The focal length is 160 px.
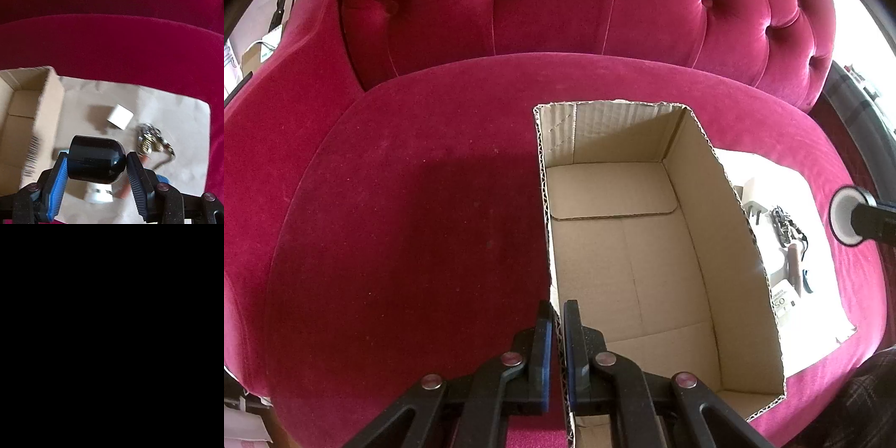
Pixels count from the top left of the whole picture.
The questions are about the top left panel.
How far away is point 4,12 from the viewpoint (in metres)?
0.37

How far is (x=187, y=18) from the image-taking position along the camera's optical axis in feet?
1.20

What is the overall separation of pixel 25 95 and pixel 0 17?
38.5 centimetres

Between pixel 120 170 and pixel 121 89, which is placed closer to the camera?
pixel 120 170

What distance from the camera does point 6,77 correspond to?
0.24 m

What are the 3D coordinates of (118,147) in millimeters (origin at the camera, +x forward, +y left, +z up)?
(115, -5, -26)

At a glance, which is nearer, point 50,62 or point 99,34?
point 50,62

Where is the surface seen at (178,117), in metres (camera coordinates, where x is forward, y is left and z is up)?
(0.259, -0.114, -0.009)

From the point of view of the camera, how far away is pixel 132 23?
355 millimetres

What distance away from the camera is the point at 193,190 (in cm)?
21.5

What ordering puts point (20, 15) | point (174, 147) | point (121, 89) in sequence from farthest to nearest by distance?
1. point (20, 15)
2. point (121, 89)
3. point (174, 147)

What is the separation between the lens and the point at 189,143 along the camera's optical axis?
243 mm

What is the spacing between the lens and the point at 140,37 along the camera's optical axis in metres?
0.33

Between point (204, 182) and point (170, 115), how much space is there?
13.1 centimetres

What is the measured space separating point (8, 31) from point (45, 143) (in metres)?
0.40

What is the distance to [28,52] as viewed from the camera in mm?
324

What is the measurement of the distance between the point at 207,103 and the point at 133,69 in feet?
0.52
